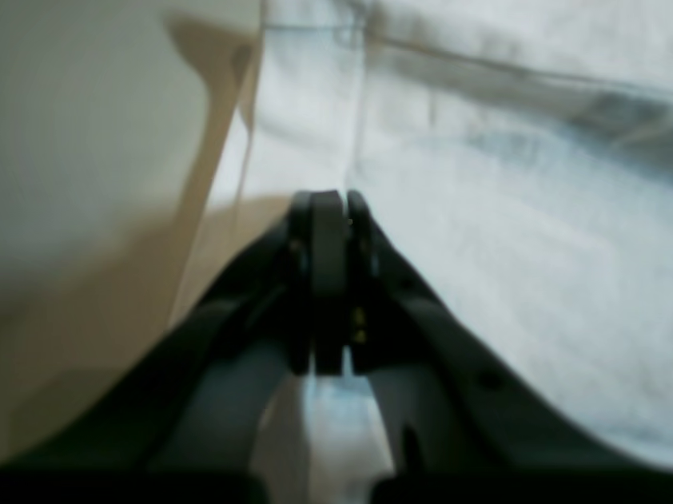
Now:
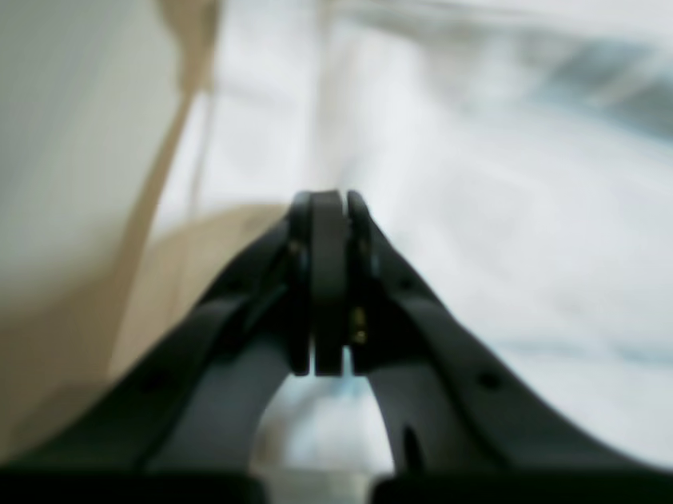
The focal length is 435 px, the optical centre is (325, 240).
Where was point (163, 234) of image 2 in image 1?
hidden
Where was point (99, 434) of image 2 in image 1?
on the gripper
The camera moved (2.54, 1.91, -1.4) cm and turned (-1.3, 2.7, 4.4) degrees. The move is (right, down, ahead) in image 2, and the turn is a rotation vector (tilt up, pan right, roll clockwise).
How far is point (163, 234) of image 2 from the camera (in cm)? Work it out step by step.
In image 1: hidden, so can't triangulate
Depth ≈ 14.3 cm
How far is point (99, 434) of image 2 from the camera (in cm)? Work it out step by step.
In image 1: it moves with the camera, so can't triangulate
Depth ≈ 5.4 cm
